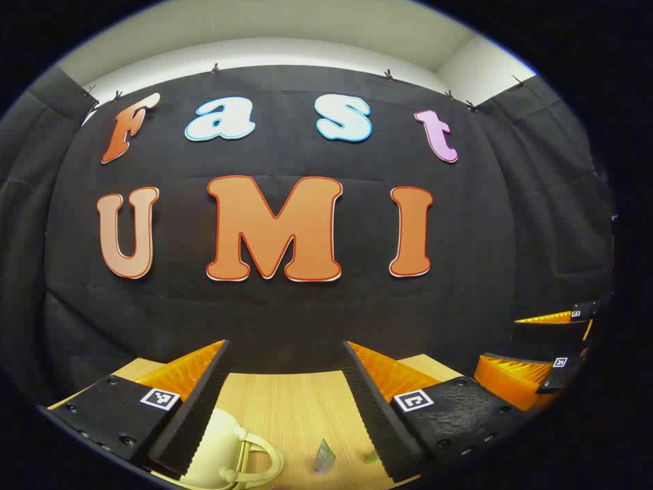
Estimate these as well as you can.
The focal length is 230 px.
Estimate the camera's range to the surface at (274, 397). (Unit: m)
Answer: 0.551 metres.
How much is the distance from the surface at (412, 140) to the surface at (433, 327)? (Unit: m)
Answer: 0.786 metres.
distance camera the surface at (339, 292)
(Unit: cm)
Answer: 62.1 centimetres.
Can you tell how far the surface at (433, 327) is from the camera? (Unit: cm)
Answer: 70.5 centimetres.
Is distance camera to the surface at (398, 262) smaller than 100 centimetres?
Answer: Yes.
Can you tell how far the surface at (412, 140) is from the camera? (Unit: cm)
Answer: 71.4 centimetres.
